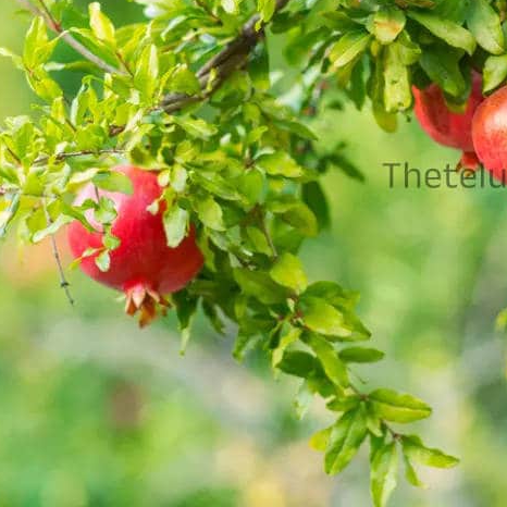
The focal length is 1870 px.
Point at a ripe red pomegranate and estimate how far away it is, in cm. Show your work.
Pixel: (135, 248)
Edges: (98, 186), (164, 311)
Span in the image = √((164 - 98)² + (311 - 186)²) = 141 px
True span ≈ 9.1 cm
Depth = focal length · true span / span in the image = 1870 · 9.1 / 141 = 120.7 cm
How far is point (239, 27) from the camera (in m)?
1.234
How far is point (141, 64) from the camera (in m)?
1.169
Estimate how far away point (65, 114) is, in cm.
116.2
